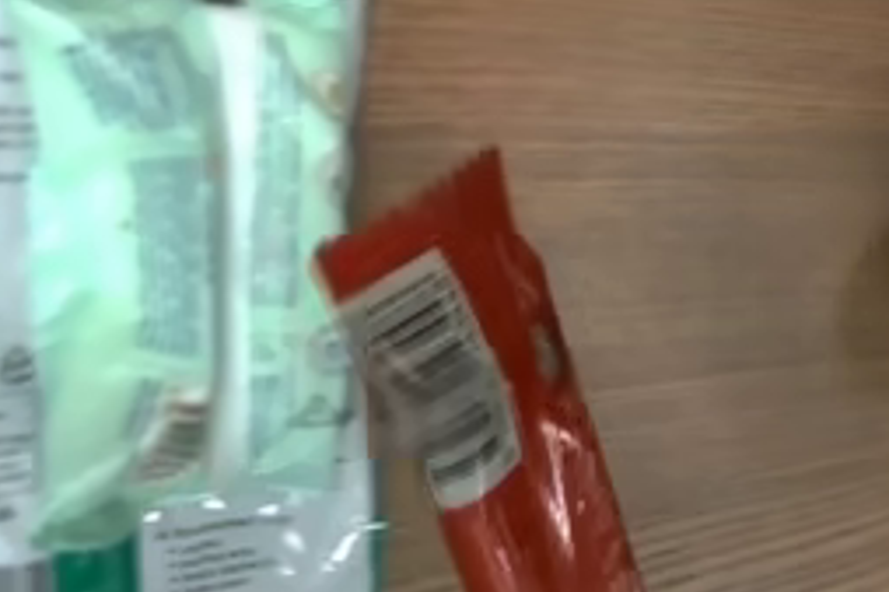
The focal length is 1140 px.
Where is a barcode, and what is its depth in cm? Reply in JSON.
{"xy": [435, 362], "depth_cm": 15.2}
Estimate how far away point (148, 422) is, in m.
0.22
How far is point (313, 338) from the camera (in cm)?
24.8
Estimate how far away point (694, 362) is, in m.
0.37
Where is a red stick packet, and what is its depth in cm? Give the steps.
Pixel: (523, 565)
Edges: (451, 561), (613, 495)
Size in the image = √((613 - 451)² + (561 - 495)²) = 175 px
True size ≈ 2.6 cm
Distance = focal length · true size / size in the image = 1140 · 2.6 / 175 = 16.9 cm
